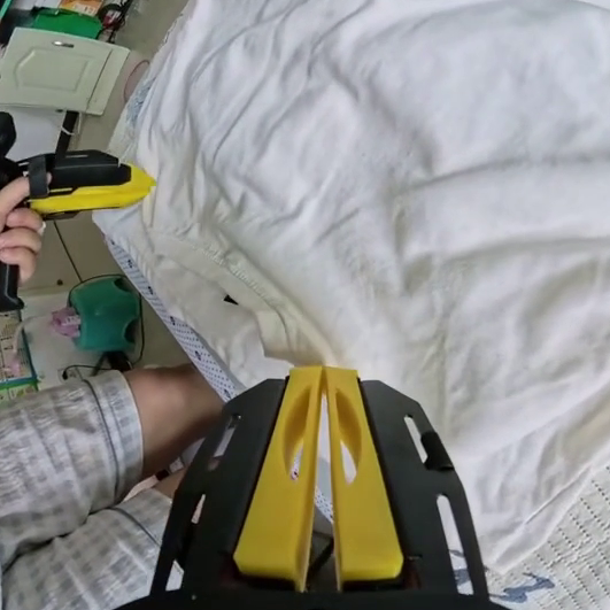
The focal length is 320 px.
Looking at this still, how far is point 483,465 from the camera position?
7.99 inches

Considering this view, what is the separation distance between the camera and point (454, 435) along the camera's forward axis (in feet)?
0.660

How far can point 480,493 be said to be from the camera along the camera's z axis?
20.6 cm

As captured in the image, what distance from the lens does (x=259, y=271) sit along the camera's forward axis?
0.288 m

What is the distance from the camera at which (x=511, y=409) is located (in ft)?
0.569

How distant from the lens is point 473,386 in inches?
7.59
